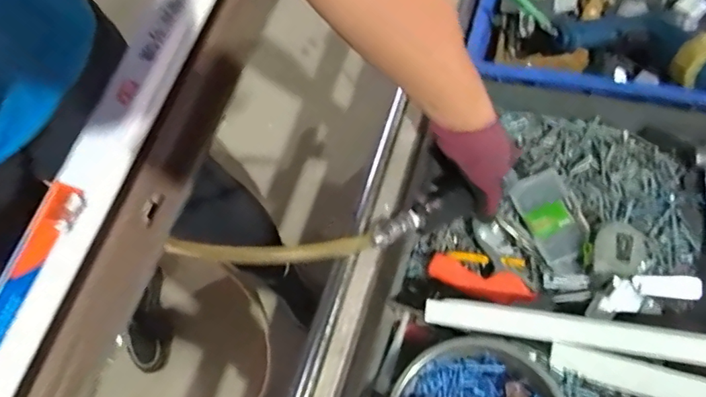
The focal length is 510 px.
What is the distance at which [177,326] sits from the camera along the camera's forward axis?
127.6cm

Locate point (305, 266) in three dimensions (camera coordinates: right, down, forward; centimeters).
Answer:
(-10.4, 15.2, 116.0)

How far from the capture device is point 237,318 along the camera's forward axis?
4.161 feet

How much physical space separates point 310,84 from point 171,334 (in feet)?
2.338

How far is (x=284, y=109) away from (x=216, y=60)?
95.6 cm

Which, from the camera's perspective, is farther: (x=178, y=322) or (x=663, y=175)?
(x=178, y=322)

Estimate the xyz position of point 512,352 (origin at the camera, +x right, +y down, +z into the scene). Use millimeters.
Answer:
(183, 176, 579)

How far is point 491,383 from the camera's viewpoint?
0.603 metres

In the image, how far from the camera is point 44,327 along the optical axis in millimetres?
363

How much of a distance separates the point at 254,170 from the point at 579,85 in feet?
3.128

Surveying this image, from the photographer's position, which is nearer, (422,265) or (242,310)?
(422,265)

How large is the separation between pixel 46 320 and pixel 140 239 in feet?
0.260

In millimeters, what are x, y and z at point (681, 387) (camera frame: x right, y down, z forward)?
(339, 195, 512)

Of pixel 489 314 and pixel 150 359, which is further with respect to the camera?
pixel 150 359

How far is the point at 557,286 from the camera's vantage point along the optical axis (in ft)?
2.083

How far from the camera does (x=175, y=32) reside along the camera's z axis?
0.394 meters

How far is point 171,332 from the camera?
4.146 feet

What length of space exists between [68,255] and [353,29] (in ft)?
0.850

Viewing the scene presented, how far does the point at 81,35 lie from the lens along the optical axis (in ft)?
1.728

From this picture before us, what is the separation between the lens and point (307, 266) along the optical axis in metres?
1.164

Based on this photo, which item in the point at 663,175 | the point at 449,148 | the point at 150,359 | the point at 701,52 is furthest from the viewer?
the point at 150,359

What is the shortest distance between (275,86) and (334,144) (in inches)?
8.76

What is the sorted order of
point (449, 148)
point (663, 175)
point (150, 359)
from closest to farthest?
1. point (449, 148)
2. point (663, 175)
3. point (150, 359)
